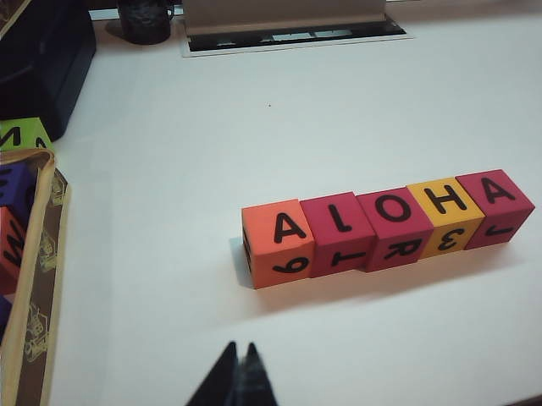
From the camera's point of view, how much farther is the point at (484, 176) than the point at (80, 307)? No need to be exact. 5 cm
the camera and the point at (246, 229) less than 20 cm apart? nope
Which one is closer up, the point at (449, 117) or the point at (197, 57)? the point at (449, 117)
Which lies at a shorter distance from the camera: the point at (278, 270) or the point at (129, 226)? the point at (278, 270)
